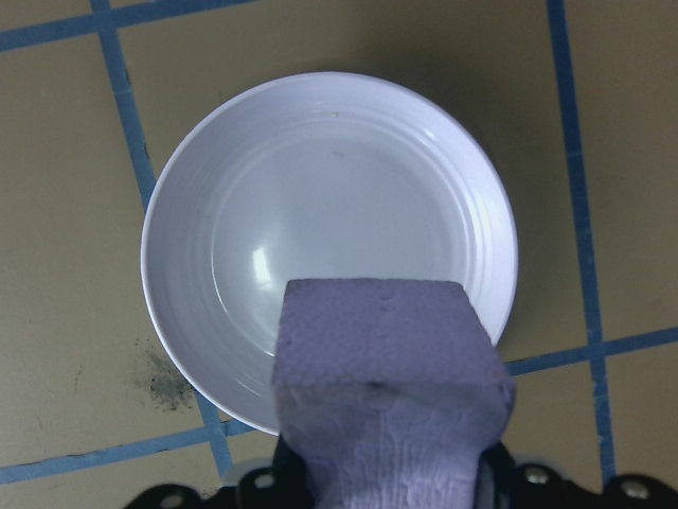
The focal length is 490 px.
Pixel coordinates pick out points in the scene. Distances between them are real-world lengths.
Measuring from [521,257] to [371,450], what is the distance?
0.660 feet

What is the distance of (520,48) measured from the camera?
10.74 inches

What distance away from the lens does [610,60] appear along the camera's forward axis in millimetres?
277

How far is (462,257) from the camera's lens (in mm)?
285

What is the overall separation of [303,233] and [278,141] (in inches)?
2.09

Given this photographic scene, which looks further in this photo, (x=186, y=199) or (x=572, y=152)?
(x=572, y=152)

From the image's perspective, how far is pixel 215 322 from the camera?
0.915 feet

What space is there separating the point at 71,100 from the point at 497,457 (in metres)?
0.270

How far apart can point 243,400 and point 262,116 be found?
6.13 inches

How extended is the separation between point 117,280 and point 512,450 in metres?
0.265

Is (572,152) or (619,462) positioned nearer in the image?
(572,152)

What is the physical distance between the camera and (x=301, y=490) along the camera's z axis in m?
0.108

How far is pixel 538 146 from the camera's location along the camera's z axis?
282mm

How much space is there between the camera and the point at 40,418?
293 mm

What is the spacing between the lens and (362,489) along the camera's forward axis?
0.127 metres

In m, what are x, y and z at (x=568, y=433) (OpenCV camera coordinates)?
(0.143, 0.117, 0.314)

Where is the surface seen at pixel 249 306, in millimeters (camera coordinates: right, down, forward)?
(-55, 32, 284)

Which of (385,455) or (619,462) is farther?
(619,462)

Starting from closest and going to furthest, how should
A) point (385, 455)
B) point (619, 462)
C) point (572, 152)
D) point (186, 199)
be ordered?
point (385, 455)
point (186, 199)
point (572, 152)
point (619, 462)

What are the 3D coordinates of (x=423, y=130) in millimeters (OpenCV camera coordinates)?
(42, -65, 263)

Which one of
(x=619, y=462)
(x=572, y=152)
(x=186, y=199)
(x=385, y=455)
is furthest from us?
(x=619, y=462)

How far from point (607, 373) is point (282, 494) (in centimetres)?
27.1

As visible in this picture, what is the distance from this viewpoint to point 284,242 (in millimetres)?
280
